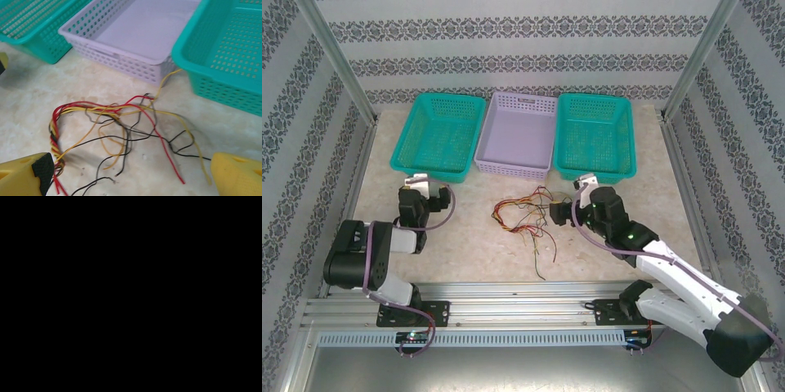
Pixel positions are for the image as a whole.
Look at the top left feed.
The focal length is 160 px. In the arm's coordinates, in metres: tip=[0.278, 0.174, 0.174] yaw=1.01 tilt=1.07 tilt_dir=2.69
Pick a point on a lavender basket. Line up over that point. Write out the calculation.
Lavender basket: pixel (123, 61)
Going straight down, the gripper lands at: (154, 189)
Offset right in the image ≈ -0.033 m
Offset up in the image ≈ 0.193 m
Image right, in the arm's axes = (cos(yaw), sin(yaw)) = (cos(1.01), sin(1.01)) = (0.532, 0.847)
Image up, in the arm's axes = (-sin(yaw), cos(yaw)) = (-0.847, 0.532)
Move = offset right × image right + offset up × image up = -0.033 × (0.532, 0.847) + 0.193 × (-0.847, 0.532) = (-0.181, 0.075) m
Goal = tip + move = (0.278, 0.174) + (-0.181, 0.075) = (0.097, 0.249) m
Length of the move = √((-0.181)² + 0.075²) = 0.196 m
Lined up before moving (within 0.02 m)? 0.196 ≥ 0.02, so no
